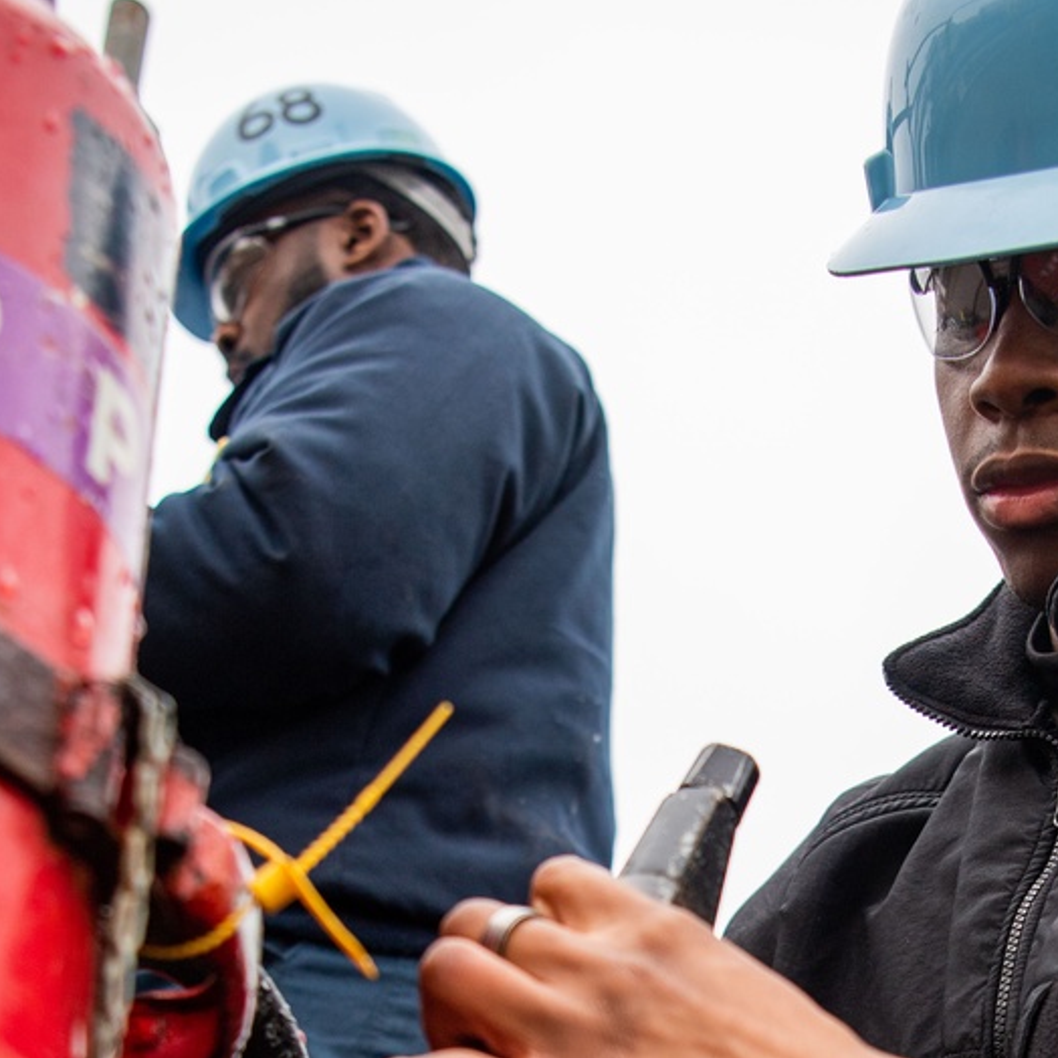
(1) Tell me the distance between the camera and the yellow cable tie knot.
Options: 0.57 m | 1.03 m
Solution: 1.03 m
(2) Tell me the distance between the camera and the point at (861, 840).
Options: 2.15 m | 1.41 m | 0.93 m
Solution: 1.41 m
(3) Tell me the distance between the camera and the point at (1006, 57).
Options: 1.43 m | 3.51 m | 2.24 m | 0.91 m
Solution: 1.43 m
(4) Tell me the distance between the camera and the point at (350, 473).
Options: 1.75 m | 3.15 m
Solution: 1.75 m
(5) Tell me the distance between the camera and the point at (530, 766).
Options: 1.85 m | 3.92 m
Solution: 1.85 m
